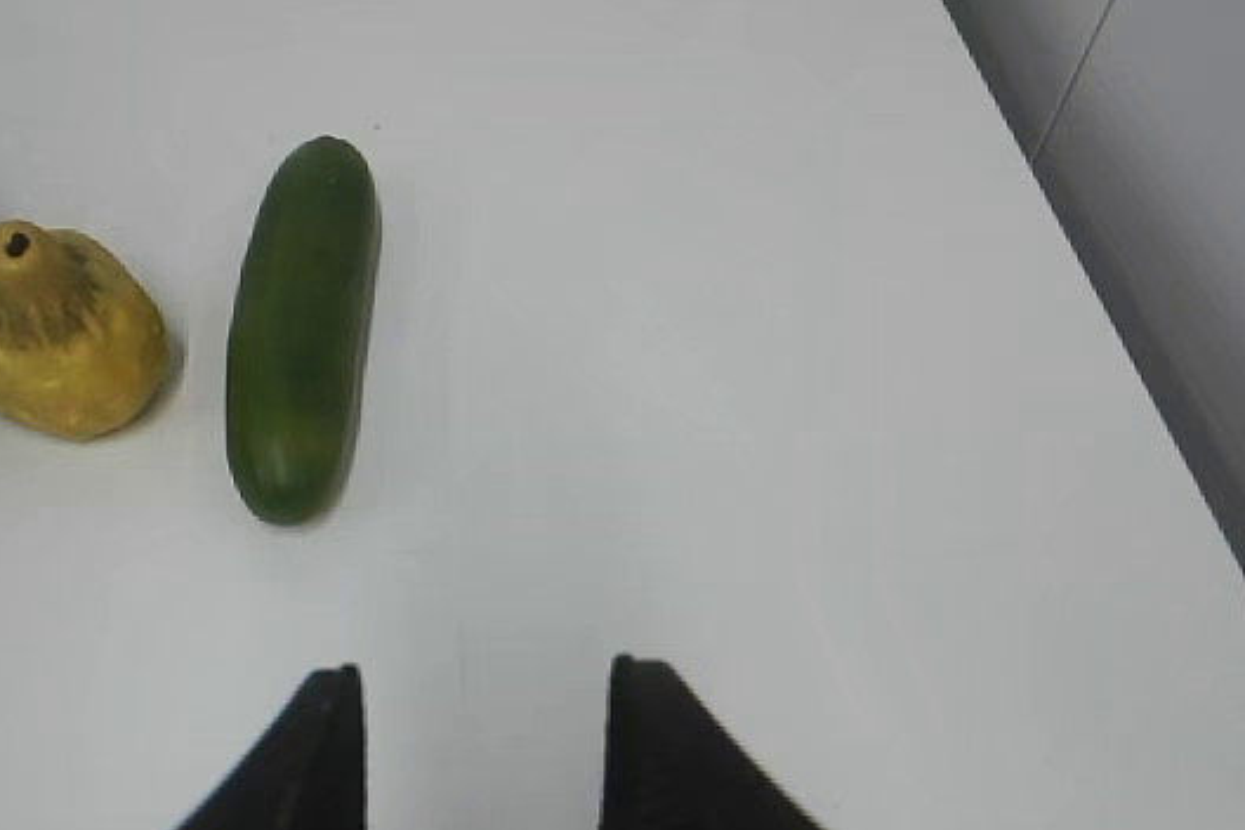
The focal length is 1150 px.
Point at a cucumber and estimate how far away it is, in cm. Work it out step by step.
Location: (305, 298)
Edge pixels: (232, 322), (366, 338)
Apparent size = √((366 - 232)² + (338 - 322)²) = 135 px
True size ≈ 4.9 cm
Depth = focal length · true size / apparent size = 1150 · 4.9 / 135 = 41.7 cm
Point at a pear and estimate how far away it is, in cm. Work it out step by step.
Location: (53, 333)
Edge pixels: (12, 419), (104, 249)
Apparent size = √((104 - 12)² + (419 - 249)²) = 193 px
True size ≈ 6.4 cm
Depth = focal length · true size / apparent size = 1150 · 6.4 / 193 = 38.1 cm
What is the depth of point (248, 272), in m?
0.41
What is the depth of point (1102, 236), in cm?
53.5
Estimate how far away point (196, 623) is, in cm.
37.4
